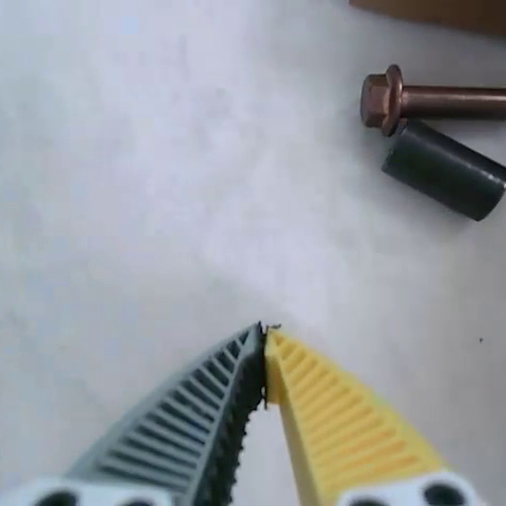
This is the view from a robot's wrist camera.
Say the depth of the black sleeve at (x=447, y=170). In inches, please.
5.5 inches
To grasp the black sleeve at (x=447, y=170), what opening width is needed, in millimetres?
18 millimetres
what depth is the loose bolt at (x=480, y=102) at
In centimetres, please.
14.7 centimetres
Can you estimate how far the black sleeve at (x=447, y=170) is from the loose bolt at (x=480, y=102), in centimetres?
2.6 centimetres
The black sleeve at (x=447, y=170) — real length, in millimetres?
35 millimetres
